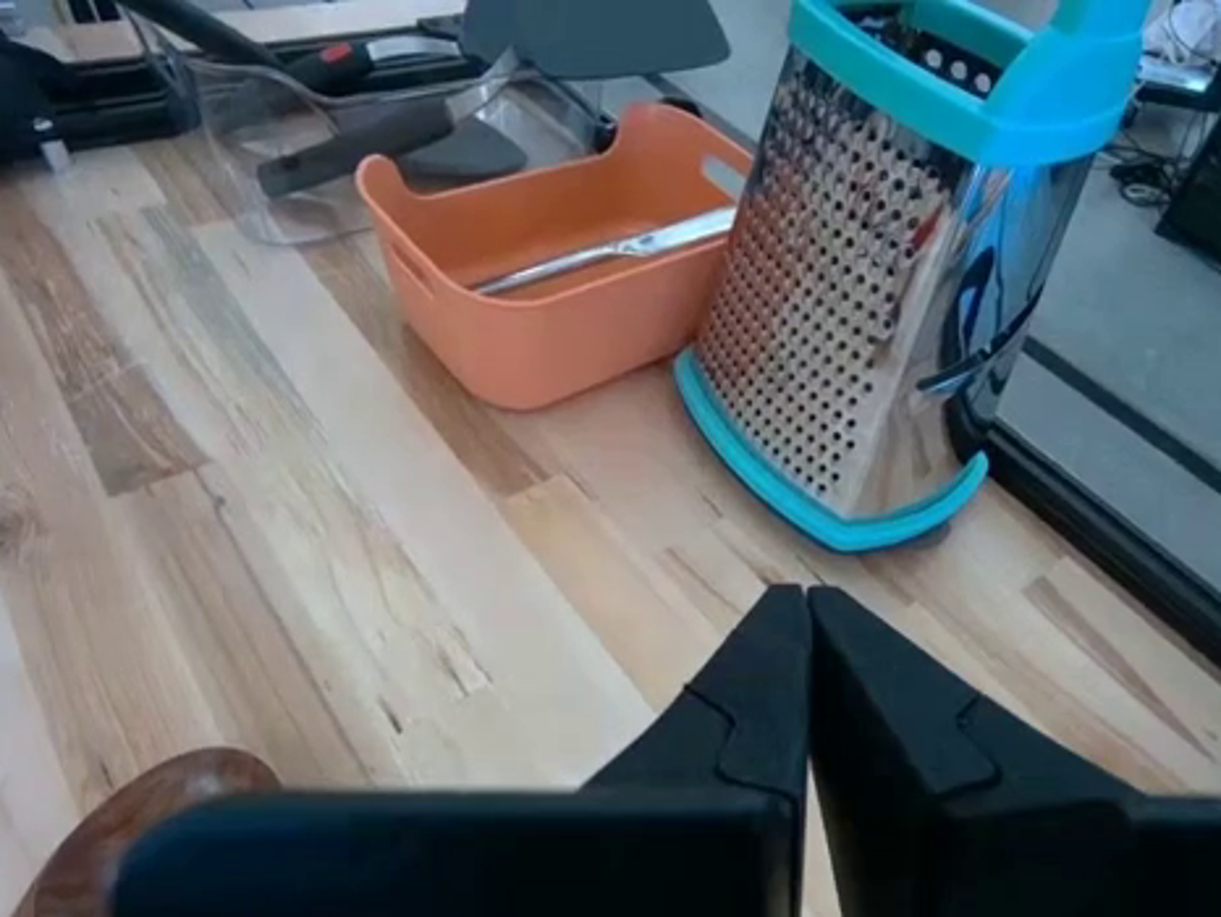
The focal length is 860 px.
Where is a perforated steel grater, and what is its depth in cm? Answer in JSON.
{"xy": [944, 116], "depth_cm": 27.2}
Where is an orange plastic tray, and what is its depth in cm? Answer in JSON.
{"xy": [530, 344], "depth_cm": 38.5}
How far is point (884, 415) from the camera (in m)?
0.346
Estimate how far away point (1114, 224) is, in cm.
262.0
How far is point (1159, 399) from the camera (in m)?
2.032
